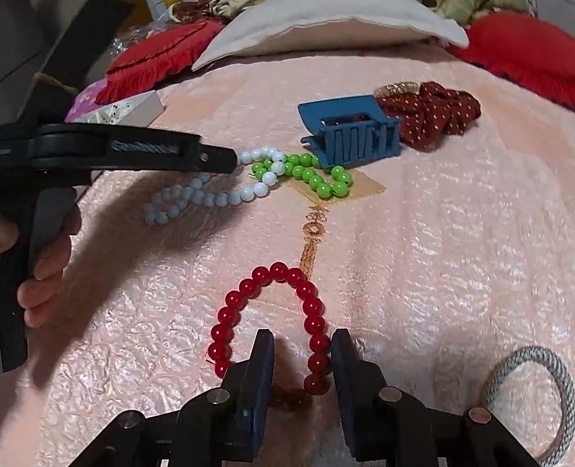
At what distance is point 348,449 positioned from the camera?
90 mm

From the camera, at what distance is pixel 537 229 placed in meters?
0.135

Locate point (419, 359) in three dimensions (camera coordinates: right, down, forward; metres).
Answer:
(0.056, 0.052, 0.108)

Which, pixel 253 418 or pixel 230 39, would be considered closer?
pixel 253 418

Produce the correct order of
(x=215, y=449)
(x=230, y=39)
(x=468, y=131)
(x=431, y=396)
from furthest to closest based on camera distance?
(x=230, y=39) → (x=468, y=131) → (x=431, y=396) → (x=215, y=449)

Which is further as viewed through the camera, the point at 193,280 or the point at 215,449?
the point at 193,280

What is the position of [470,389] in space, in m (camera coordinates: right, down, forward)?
(0.076, 0.063, 0.093)

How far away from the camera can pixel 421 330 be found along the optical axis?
0.116m

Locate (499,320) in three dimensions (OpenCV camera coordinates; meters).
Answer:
(0.100, 0.038, 0.109)

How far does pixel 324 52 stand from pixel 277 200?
34.8 cm

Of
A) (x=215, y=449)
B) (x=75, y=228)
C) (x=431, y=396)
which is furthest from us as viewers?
(x=75, y=228)

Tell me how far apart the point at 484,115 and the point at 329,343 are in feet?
0.854

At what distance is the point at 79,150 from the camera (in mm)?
96

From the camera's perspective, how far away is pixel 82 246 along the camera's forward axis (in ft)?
0.674

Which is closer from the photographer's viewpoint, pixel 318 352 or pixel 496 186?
pixel 318 352

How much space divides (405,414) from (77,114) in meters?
0.863

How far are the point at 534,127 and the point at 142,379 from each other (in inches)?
14.87

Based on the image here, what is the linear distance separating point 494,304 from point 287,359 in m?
0.103

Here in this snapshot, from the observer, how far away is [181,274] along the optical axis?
0.164 m

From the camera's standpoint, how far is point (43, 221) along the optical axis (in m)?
0.116

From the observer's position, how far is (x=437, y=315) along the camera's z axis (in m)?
0.119

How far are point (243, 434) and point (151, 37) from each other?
0.724 m

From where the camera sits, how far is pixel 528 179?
6.41 inches
